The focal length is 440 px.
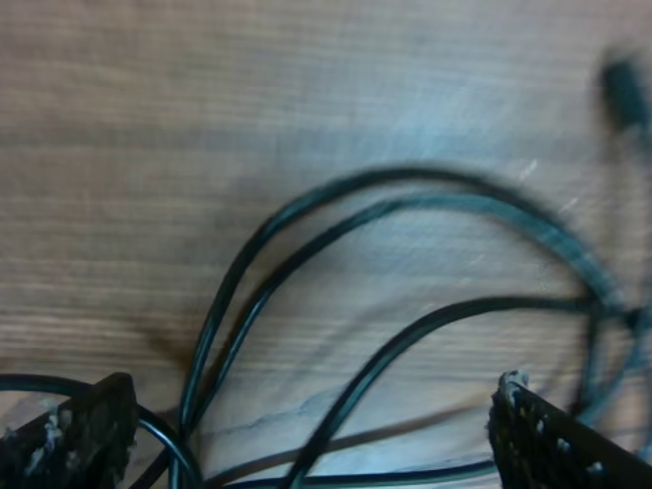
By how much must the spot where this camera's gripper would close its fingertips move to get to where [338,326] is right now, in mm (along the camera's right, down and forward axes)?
(7, -4, 66)

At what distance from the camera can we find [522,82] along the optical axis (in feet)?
0.523

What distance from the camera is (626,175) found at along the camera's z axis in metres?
0.161

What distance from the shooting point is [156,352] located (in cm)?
16.0

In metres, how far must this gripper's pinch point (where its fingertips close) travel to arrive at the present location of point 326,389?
0.069

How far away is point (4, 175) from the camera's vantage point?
0.158 m

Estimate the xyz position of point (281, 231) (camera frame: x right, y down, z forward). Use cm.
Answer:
(-1.6, -0.5, 16.0)

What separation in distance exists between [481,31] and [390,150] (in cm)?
5.4

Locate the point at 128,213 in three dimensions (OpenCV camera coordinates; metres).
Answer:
(-0.072, -0.011, 0.159)

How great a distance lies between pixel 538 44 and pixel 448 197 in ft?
0.211

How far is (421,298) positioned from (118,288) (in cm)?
11.0

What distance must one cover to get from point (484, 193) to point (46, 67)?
0.165 m

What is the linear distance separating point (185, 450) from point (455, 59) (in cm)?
17.0

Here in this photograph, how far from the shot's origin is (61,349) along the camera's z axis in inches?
6.29

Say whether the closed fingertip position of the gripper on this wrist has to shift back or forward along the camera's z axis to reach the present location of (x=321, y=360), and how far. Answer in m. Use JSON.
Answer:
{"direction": "forward", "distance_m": 0.066}

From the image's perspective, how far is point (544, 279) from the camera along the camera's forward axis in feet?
0.530

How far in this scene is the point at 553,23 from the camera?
15.9 cm

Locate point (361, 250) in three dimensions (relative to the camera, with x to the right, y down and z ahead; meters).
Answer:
(0.013, 0.002, 0.160)

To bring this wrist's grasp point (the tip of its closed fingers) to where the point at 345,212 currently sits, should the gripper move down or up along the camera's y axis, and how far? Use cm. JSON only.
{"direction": "up", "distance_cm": 4.5}

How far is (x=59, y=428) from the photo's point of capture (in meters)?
0.068

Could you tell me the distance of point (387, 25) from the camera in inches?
6.24

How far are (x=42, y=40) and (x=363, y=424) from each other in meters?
0.182
